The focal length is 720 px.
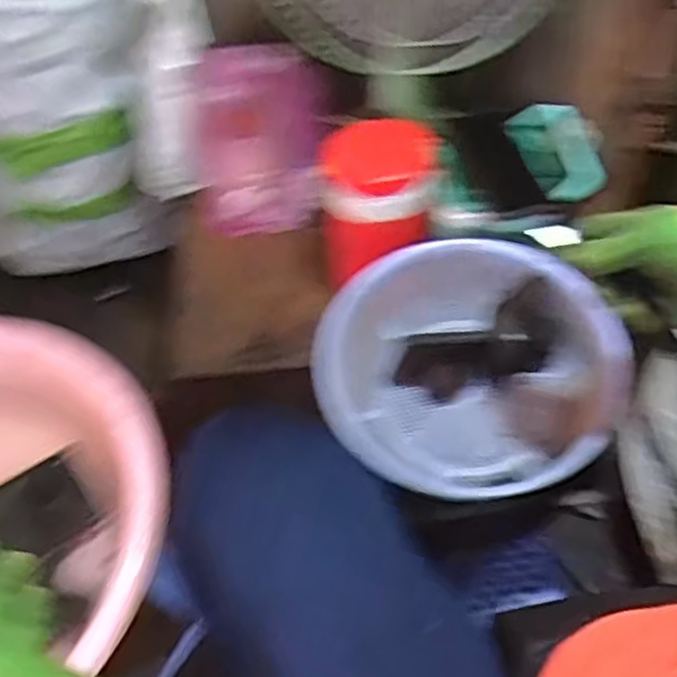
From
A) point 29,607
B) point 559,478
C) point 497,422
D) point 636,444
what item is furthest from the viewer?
point 636,444

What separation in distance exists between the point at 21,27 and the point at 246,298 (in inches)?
23.80

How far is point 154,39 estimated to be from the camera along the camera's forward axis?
916 millimetres

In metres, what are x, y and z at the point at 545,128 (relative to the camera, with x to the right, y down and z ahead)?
(0.221, -0.224, 0.769)

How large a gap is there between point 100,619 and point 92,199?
90.5cm

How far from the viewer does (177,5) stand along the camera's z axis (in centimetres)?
89.2

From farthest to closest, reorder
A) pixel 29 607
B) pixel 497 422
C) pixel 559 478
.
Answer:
1. pixel 497 422
2. pixel 559 478
3. pixel 29 607

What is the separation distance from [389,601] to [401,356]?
0.847 feet

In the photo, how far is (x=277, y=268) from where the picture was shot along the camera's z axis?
0.888 m

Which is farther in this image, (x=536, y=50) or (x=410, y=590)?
(x=536, y=50)

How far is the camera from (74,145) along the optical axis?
122.4 centimetres

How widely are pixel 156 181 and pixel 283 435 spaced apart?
45.3 centimetres

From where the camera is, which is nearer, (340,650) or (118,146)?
(340,650)

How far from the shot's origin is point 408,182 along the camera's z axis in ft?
2.410

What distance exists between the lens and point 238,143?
35.82 inches

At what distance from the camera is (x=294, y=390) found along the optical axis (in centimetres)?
82.5

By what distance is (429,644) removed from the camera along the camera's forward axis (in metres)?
0.734

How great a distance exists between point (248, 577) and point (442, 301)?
0.356 m

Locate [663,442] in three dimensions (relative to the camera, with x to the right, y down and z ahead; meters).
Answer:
(0.429, 0.137, 0.952)

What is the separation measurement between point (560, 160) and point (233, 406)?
440 millimetres

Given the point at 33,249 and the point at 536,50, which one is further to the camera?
the point at 33,249

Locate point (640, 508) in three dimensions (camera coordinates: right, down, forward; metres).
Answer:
(0.415, 0.234, 0.989)

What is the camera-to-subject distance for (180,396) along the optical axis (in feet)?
2.626
